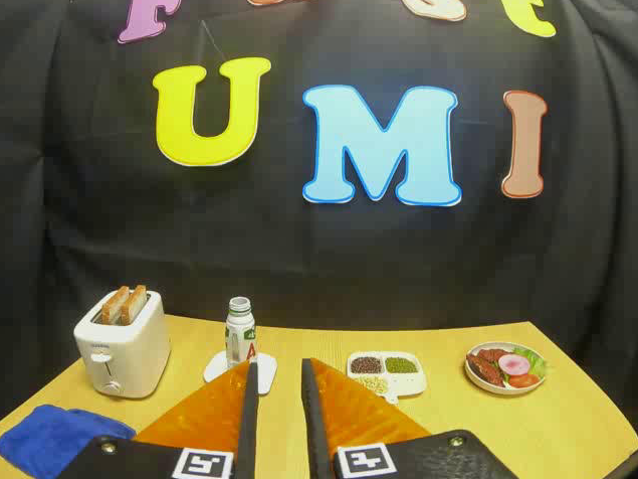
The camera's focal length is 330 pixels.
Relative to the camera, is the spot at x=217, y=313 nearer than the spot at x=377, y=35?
no

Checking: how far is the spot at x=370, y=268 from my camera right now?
roughly 803mm

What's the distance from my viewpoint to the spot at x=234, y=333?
roughly 548mm

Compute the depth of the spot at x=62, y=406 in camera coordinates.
roughly 385mm

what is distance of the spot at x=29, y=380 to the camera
roughly 648mm

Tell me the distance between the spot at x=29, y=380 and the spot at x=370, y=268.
roughly 1141mm

